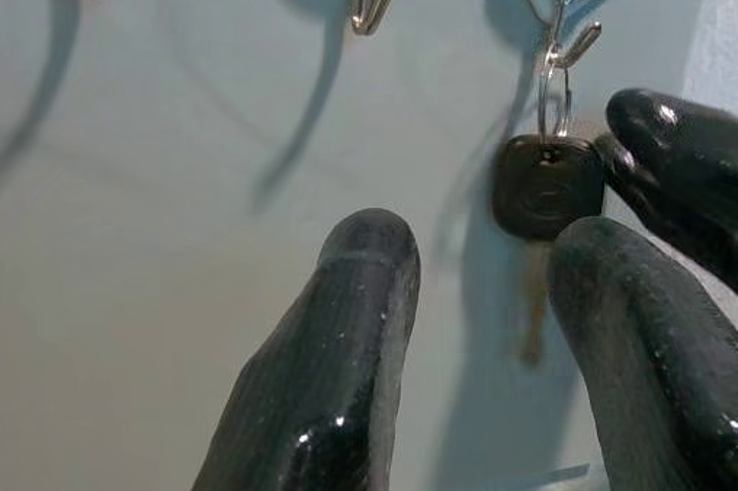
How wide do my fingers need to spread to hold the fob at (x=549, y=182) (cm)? 3.4 centimeters.
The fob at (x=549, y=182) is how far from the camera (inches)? 7.1 inches.
